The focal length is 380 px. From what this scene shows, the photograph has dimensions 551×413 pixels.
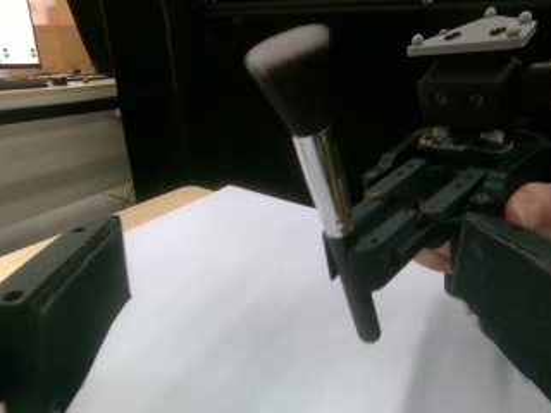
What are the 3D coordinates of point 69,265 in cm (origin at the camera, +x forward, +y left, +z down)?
(7.2, 4.1, 1.2)

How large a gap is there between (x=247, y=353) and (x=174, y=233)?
236 millimetres

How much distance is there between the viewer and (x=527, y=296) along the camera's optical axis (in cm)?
7.5

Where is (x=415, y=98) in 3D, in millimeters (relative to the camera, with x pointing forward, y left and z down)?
(1068, -391, -302)

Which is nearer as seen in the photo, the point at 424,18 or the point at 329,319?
the point at 329,319

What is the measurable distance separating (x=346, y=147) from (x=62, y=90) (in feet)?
3.71

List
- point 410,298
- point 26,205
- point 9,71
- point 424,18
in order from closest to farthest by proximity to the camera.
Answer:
point 410,298, point 424,18, point 26,205, point 9,71

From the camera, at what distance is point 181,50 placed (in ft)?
4.56

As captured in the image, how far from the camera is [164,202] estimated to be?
646 millimetres

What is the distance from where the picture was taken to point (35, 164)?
1.43m

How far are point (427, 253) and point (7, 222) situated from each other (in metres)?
1.62

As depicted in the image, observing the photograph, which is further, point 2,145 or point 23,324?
point 2,145

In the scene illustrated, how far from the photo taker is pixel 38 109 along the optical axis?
1.03 m

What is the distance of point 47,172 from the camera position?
1486 mm

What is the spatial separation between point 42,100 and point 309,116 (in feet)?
4.27

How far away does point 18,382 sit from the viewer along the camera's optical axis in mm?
61

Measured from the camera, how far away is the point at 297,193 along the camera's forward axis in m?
1.38
